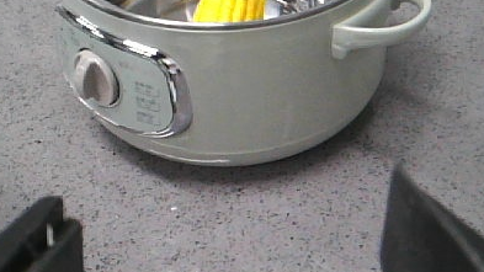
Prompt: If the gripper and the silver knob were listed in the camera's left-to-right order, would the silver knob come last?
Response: no

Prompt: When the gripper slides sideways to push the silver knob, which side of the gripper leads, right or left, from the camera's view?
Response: left

